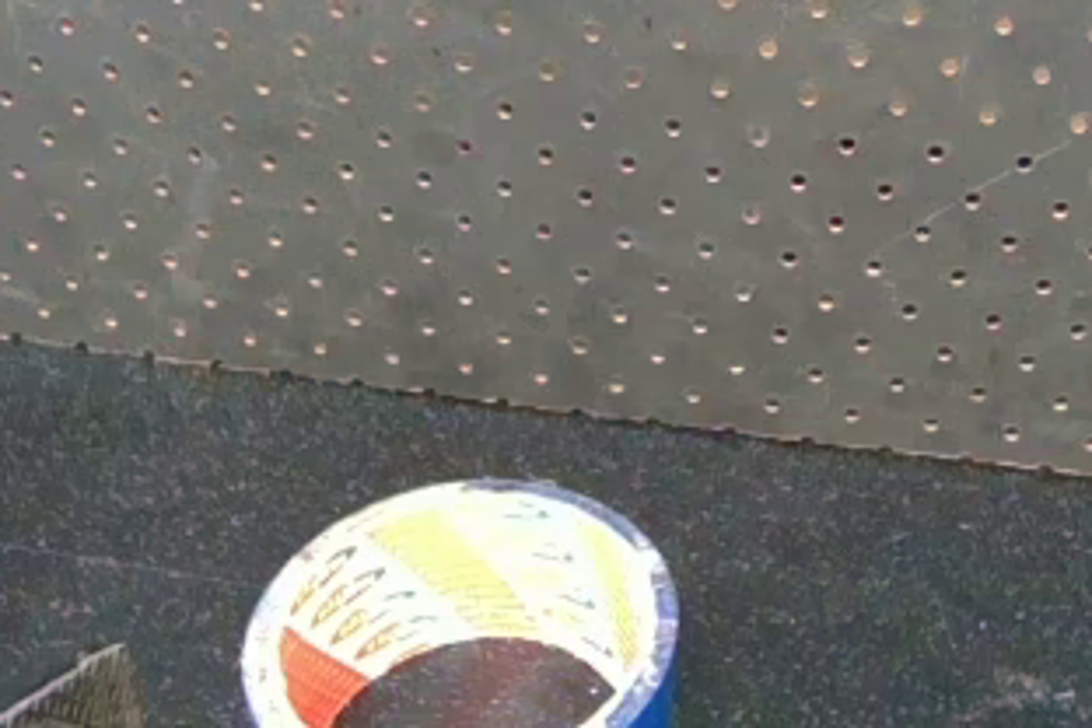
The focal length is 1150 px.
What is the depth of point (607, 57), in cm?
33.6
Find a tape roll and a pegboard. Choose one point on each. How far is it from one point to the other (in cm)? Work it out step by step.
Tape roll: at (463, 624), depth ≈ 29.9 cm
Pegboard: at (1086, 78), depth ≈ 31.6 cm
Offset across the image ≈ 22.3 cm
Depth offset = 31.6 - 29.9 = 1.7 cm
Total distance = √(offset across the image² + depth offset²) = √(22.3² + 1.7²) = 22.4 cm
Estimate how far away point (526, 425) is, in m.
0.385
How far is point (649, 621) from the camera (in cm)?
24.8
